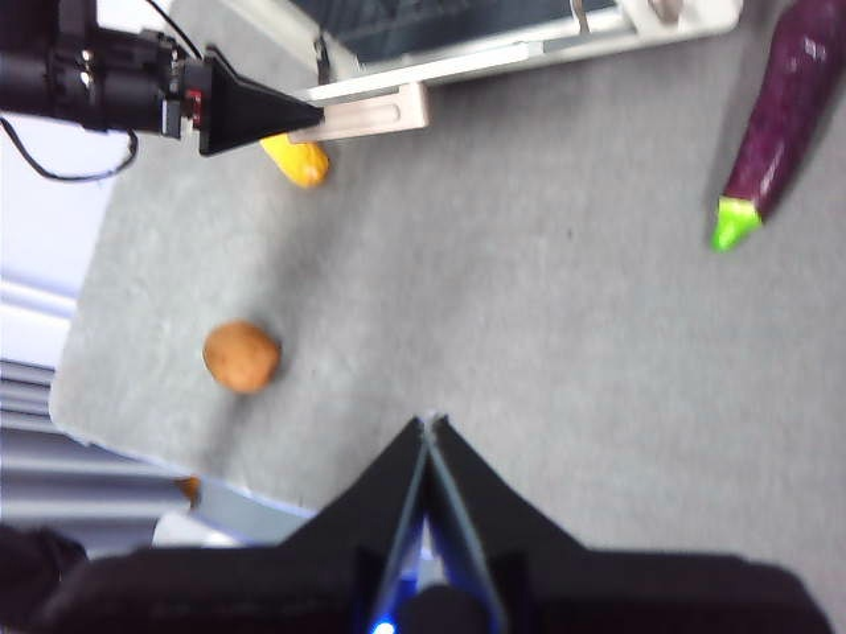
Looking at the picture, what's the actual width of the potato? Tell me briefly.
That'd be about 7.8 cm.
